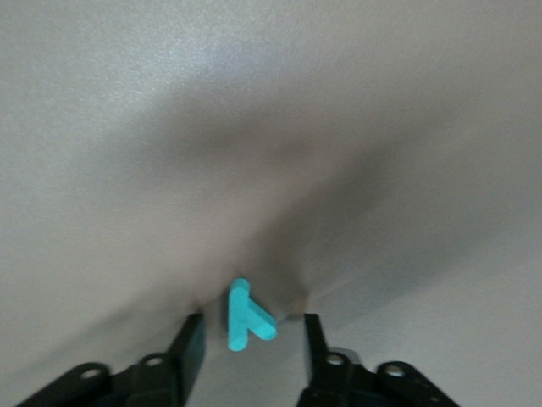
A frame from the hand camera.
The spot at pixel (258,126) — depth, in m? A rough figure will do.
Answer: Roughly 0.13m.
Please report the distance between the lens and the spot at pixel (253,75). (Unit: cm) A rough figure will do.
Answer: Roughly 12cm.
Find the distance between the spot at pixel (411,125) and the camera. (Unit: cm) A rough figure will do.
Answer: Roughly 13cm.
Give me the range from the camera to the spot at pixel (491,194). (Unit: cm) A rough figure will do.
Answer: Roughly 15cm.
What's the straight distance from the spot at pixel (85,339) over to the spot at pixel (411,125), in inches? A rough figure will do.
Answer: Roughly 7in.
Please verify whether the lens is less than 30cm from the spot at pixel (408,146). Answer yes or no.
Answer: Yes.
